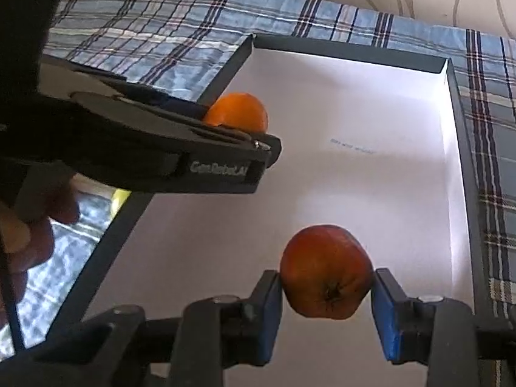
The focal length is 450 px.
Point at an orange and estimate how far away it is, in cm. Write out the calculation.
Location: (237, 110)
Edges: (211, 105), (267, 115)
Span in pixels = √((267 - 211)² + (115 - 105)²) = 57 px
Actual span ≈ 3.2 cm
Distance from the camera = focal length × actual span / span in pixels = 450 × 3.2 / 57 = 25.3 cm
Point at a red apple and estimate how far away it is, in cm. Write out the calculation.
Location: (324, 267)
Edges: (326, 225), (326, 318)
Span in pixels = 318 - 225 = 93 px
Actual span ≈ 3.0 cm
Distance from the camera = focal length × actual span / span in pixels = 450 × 3.0 / 93 = 14.5 cm
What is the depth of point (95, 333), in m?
0.074
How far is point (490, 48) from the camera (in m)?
0.462
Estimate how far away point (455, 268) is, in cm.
23.8
